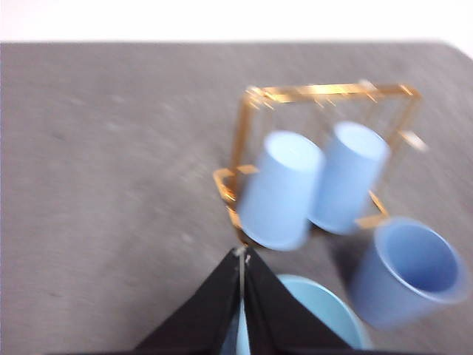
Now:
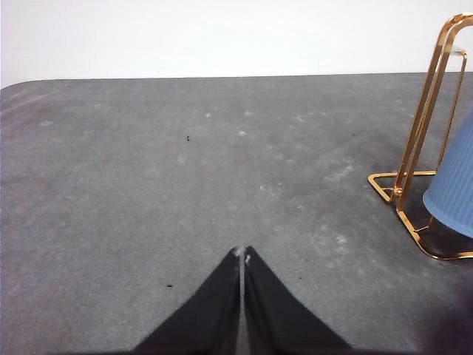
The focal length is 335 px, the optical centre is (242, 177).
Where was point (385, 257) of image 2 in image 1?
[213, 247]
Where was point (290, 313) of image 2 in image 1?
on the gripper
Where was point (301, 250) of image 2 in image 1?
[154, 250]
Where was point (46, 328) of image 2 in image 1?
out of view
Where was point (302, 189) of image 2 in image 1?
[161, 191]
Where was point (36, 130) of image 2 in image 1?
out of view
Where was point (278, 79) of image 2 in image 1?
[150, 48]
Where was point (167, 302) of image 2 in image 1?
[50, 309]
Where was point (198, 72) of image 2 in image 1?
[63, 36]
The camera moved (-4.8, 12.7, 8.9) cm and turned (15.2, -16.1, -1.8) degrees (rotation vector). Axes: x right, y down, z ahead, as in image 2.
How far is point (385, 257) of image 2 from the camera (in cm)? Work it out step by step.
Match in image 1: (213, 247)
Lens distortion: small
Without the rotation = (213, 247) rotated by (-15.2, 16.1, 1.8) degrees = (306, 351)
Shift in y = 351 - 257 = 94 px
Pixels from centre = 351 - 177 = 174 px
Depth = (focal length × move down - pixels from centre × move ahead) / shift = (335 × 12.7 - 174 × 8.9) / 94 = (4254.5 - 1548.6) / 94 = 2705.9 / 94 = 28.8 cm
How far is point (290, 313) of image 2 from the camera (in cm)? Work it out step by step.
Match in image 1: it moves with the camera, so can't triangulate
Estimated depth ≈ 7.9 cm
